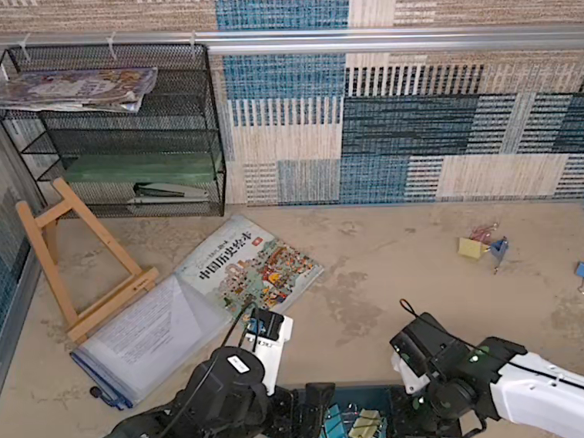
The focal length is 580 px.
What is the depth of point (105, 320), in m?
1.022
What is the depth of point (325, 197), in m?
1.257
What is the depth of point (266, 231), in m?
1.167
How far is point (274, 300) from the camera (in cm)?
107.6
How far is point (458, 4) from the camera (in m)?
0.935
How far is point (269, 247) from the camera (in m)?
1.144
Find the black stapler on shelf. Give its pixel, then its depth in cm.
(143, 189), 112.4 cm
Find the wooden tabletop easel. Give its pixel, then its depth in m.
(79, 329), 0.992 m
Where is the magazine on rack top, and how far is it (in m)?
(122, 89), 0.885 m
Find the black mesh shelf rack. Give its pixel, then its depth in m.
(161, 157), 1.105 m
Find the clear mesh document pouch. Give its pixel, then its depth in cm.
(134, 358), 100.5 cm
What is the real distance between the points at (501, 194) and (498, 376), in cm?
74.3
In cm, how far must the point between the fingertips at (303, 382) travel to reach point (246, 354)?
18.8
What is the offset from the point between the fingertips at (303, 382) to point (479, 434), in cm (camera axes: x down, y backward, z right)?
4.9, 6.3, 21.0
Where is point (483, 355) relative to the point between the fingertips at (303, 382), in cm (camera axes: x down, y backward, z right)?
-5.3, 11.9, 19.7
